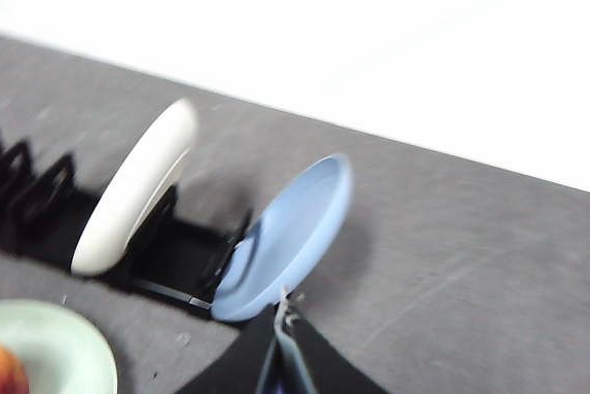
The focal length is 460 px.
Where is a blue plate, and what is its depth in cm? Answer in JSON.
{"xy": [299, 224], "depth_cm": 49.4}
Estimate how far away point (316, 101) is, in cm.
78.7
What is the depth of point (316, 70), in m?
0.750
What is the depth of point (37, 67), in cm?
78.7
